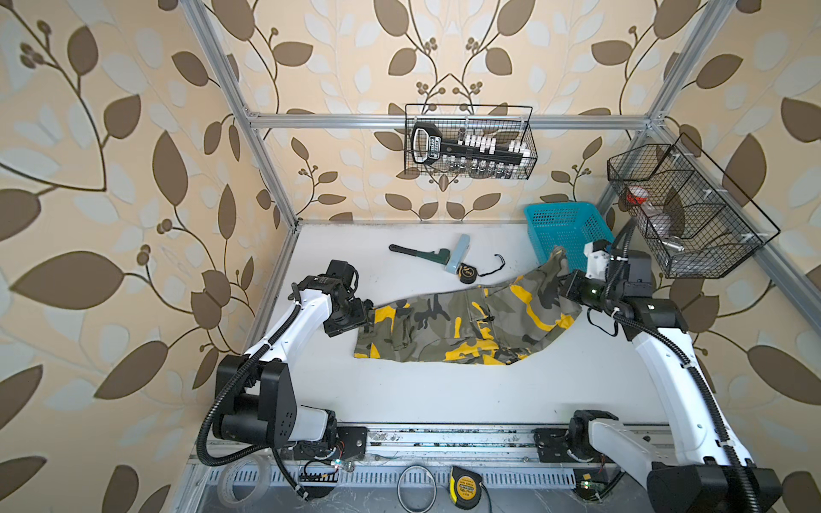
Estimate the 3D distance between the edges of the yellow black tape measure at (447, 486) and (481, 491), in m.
0.074
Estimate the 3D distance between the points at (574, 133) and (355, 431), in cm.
105.8
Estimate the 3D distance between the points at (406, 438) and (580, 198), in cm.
100.0
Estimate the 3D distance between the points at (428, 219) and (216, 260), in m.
0.731
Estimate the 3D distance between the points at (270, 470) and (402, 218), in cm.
87.9
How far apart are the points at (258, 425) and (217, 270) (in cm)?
55.3
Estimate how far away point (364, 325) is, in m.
0.784
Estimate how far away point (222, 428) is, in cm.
43.1
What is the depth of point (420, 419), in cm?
79.6
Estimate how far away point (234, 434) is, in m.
0.431
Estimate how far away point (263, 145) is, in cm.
101.2
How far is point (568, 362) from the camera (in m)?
0.901
